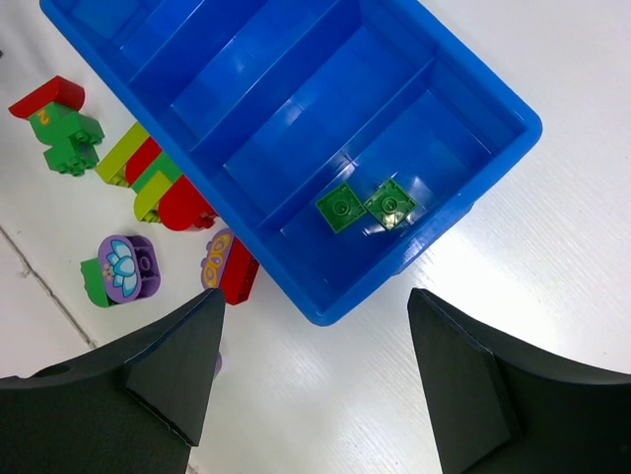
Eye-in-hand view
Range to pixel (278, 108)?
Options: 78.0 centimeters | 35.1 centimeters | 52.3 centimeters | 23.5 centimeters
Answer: 35.1 centimeters
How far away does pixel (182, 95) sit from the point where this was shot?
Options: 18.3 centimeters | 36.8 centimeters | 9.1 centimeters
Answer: 36.8 centimeters
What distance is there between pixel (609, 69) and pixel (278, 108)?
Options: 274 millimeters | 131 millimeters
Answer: 274 millimeters
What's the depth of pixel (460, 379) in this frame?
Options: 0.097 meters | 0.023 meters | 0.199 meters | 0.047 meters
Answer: 0.097 meters
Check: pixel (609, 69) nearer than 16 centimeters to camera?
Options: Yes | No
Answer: No
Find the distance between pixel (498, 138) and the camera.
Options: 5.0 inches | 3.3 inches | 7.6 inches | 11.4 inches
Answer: 11.4 inches
